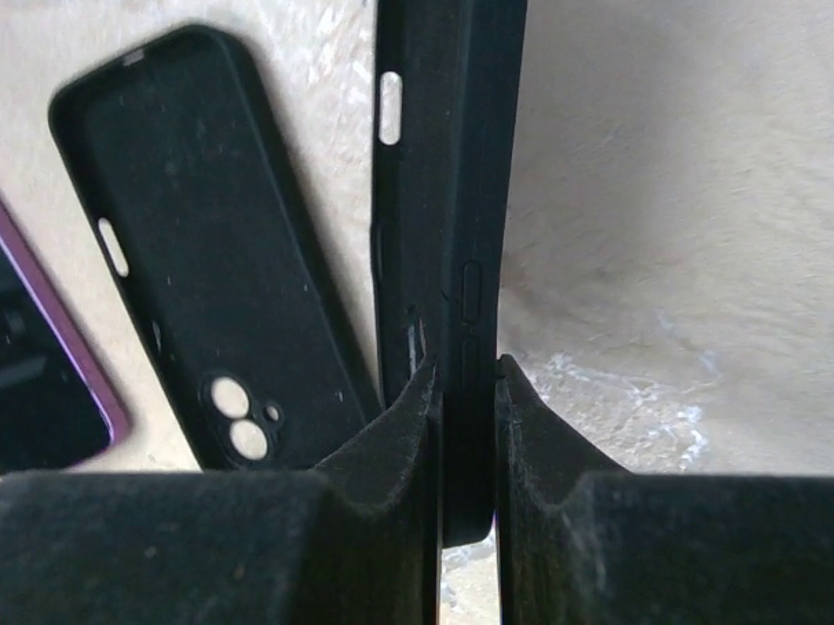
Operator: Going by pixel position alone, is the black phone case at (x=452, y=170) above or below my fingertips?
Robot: Above
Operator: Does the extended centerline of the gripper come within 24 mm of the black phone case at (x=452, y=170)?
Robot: No
